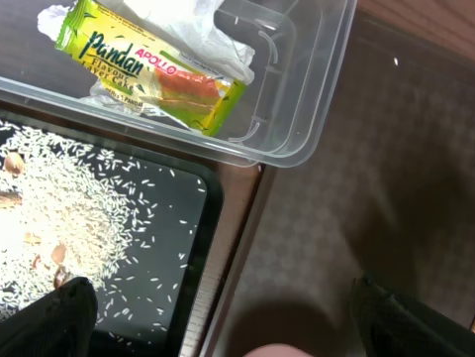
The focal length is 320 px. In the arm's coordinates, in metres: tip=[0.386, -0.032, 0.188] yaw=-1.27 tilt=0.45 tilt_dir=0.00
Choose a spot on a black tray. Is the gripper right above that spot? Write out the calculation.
Black tray: at (189, 203)
Spot straight below the gripper: (189, 211)
Error right in the image ≈ 0.000 m
Error up in the image ≈ 0.006 m
Image right, in the arm's axes = (cos(yaw), sin(yaw)) = (cos(-1.27), sin(-1.27)) = (0.296, -0.955)
Image up, in the arm's axes = (-sin(yaw), cos(yaw)) = (0.955, 0.296)
Move = error right × image right + error up × image up = 0.000 × (0.296, -0.955) + 0.006 × (0.955, 0.296) = (0.006, 0.002) m
New position = tip + move = (0.386, -0.032) + (0.006, 0.002) = (0.392, -0.030) m
Distance to move = √(0.006² + 0.002²) = 0.006 m
Lined up (within 0.02 m)? 0.006 < 0.02, so yes
